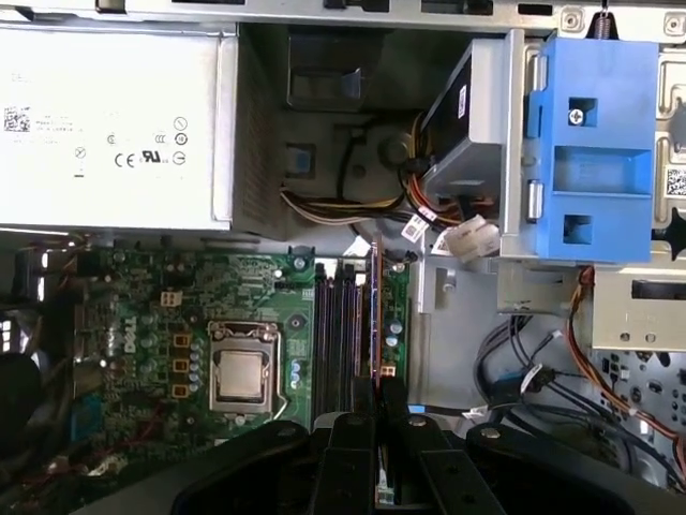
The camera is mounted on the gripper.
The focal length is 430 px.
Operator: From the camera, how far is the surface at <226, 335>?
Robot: 306 millimeters
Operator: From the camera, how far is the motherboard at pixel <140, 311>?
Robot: 309 millimeters
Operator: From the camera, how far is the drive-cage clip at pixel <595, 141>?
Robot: 155 millimeters
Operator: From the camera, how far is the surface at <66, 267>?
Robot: 274 millimeters
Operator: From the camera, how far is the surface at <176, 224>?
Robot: 166 millimeters
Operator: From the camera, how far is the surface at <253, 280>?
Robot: 309 millimeters
